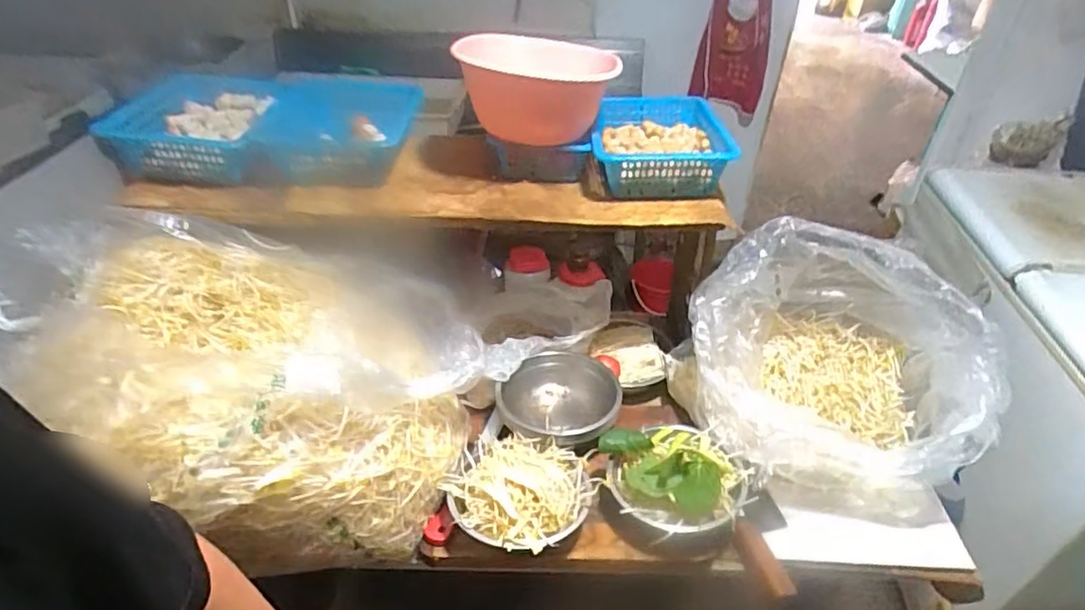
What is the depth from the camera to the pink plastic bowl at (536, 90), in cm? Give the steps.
Edge pixels: (450, 50), (622, 71)
Actual span across the view: about 25.4 cm
Apparent span = sqrt((622 - 450)^2 + (71 - 50)^2) = 173 px
Focal length: about 620 px
Distance from the camera = focal length * actual span / apparent span = 620 * 25.4 / 173 = 91.0 cm
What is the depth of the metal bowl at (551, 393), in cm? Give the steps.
Edge pixels: (495, 400), (622, 399)
Actual span across the view: about 19.7 cm
Apparent span = sqrt((622 - 495)^2 + (400 - 399)^2) = 127 px
Distance from the camera = focal length * actual span / apparent span = 620 * 19.7 / 127 = 96.2 cm
